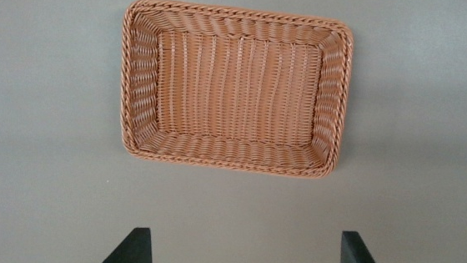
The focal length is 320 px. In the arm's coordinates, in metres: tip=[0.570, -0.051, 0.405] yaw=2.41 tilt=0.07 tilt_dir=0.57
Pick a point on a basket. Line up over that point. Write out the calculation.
Basket: pixel (229, 87)
Where the gripper would land: (265, 126)
Gap right in the image ≈ -0.059 m
Gap up in the image ≈ 0.068 m
Image right, in the arm's axes = (cos(yaw), sin(yaw)) = (cos(2.41), sin(2.41)) = (-0.744, 0.668)
Image up, in the arm's axes = (-sin(yaw), cos(yaw)) = (-0.668, -0.744)
Move = gap right * image right + gap up * image up = -0.059 * (-0.744, 0.668) + 0.068 * (-0.668, -0.744) = (-0.002, -0.090) m
New position = tip + move = (0.570, -0.051) + (-0.002, -0.090) = (0.568, -0.141) m
Length of the move = sqrt((-0.002)^2 + (-0.090)^2) = 0.090 m
Lined up already (within 0.02 m)? 0.090 >= 0.02, so no
